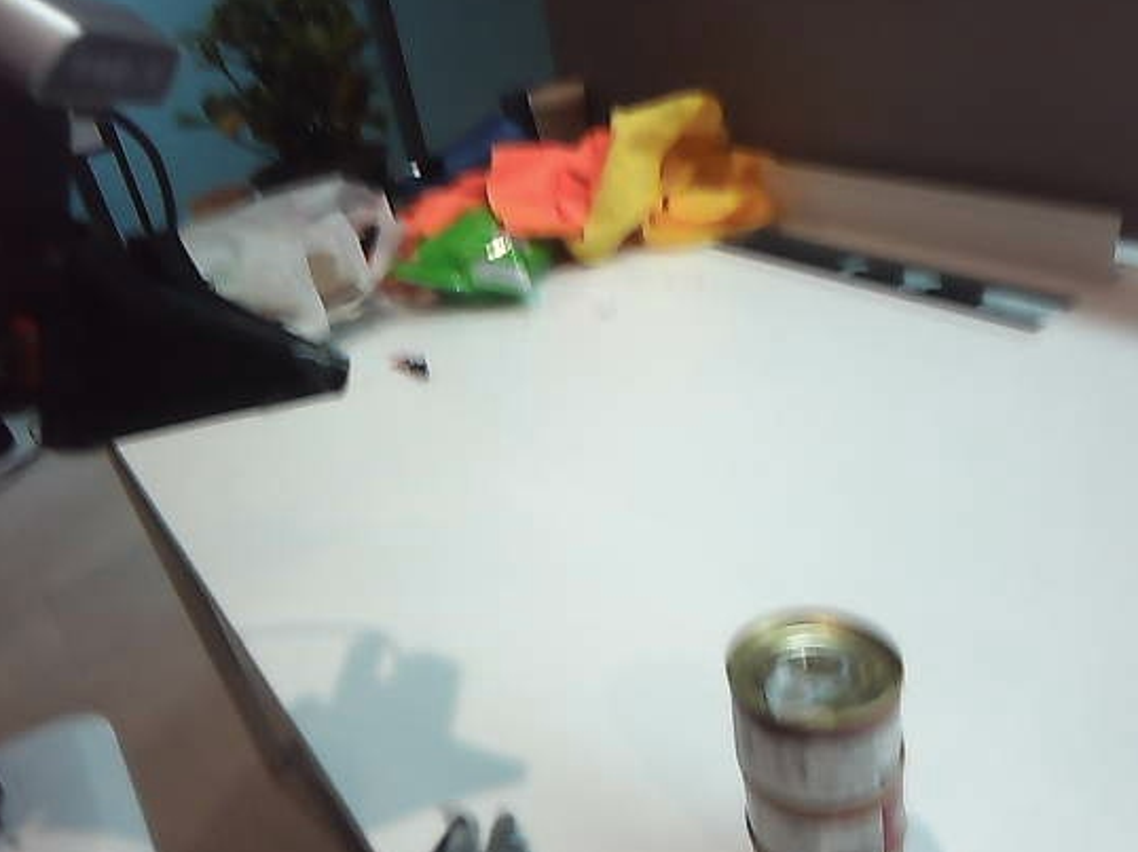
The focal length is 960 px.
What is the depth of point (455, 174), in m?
1.04
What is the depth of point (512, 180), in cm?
97.4
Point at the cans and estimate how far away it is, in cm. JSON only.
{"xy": [815, 774], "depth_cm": 29.3}
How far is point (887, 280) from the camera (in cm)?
81.0
